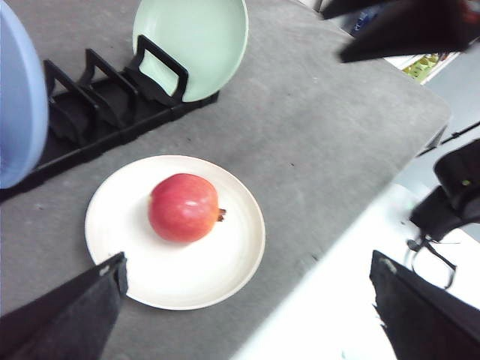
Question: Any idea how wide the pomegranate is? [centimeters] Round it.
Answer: 8

